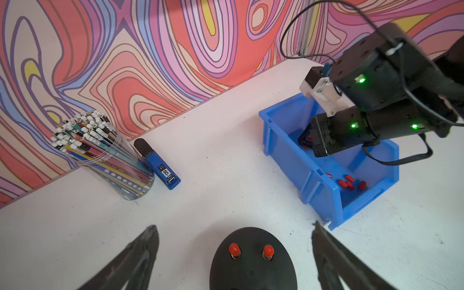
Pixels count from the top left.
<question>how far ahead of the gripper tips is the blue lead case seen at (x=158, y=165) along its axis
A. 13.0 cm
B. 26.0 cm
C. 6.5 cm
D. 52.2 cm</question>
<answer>B</answer>
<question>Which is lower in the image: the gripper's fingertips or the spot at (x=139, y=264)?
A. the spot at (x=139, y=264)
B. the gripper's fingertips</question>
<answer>A</answer>
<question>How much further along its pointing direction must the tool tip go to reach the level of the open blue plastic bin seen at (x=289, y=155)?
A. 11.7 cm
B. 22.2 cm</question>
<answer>B</answer>
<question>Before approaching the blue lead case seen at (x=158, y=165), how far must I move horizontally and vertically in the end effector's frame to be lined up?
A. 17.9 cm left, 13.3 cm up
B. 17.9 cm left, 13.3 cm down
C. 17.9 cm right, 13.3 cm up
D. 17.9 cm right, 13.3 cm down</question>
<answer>B</answer>
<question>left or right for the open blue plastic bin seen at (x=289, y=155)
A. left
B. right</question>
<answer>B</answer>
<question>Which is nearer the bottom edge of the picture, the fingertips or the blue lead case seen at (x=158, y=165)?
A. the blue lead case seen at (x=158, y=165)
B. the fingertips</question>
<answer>B</answer>
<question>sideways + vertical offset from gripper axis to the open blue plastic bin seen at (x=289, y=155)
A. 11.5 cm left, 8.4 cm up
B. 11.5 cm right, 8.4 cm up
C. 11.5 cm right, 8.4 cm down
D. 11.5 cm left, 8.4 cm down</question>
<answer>C</answer>
